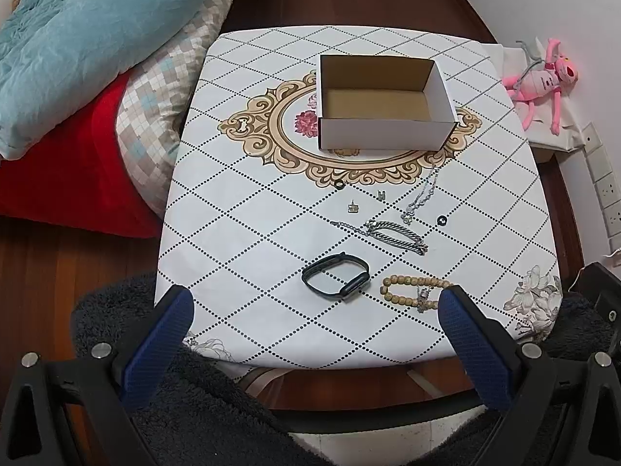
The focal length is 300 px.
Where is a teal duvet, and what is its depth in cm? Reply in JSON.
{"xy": [103, 9], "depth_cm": 32.9}
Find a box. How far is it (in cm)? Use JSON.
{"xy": [374, 102], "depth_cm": 42.1}
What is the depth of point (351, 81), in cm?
41.7
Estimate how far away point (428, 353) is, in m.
0.294
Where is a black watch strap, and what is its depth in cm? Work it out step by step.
Position in the image: (334, 259)
Edges: (327, 256), (346, 297)
Size in the image = √((346 − 327)² + (297 − 256)²) = 45 px
Real size ≈ 5.1 cm
Depth = focal length × real size ÷ size in the image = 300 × 5.1 ÷ 45 = 34.0 cm
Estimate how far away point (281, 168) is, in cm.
38.4
